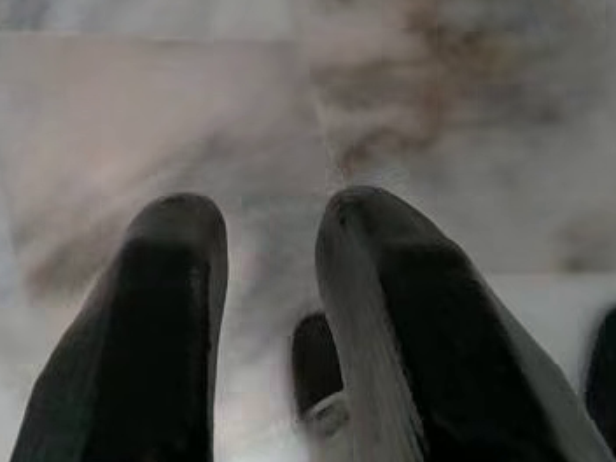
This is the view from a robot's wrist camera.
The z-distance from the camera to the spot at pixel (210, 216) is 10 centimetres.
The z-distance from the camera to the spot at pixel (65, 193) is 67 centimetres.
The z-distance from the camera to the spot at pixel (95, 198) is 67 centimetres.
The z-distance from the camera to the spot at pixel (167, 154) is 68 centimetres.
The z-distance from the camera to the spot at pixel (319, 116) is 69 centimetres.
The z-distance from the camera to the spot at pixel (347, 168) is 69 centimetres.
